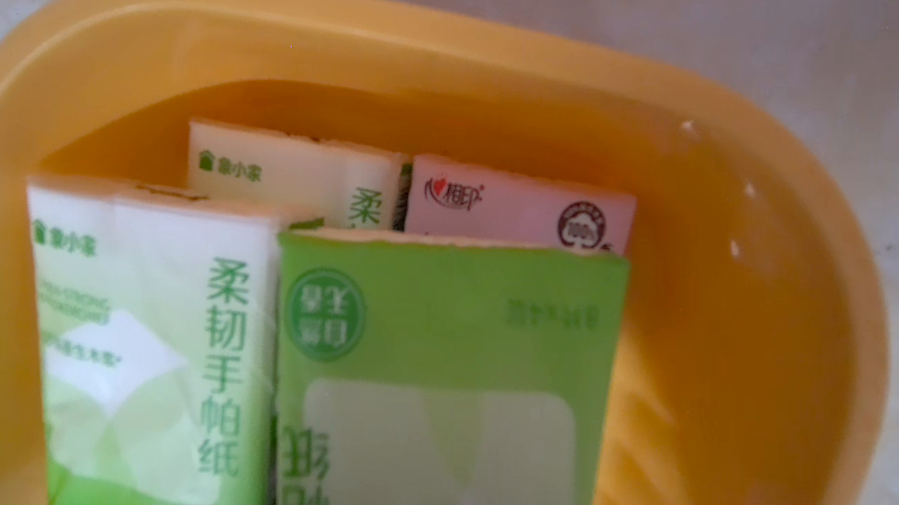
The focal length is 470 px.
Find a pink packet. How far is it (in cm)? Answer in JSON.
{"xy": [476, 201], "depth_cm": 10.3}
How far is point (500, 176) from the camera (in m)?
0.10
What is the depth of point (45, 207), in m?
0.08
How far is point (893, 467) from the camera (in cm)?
14.2
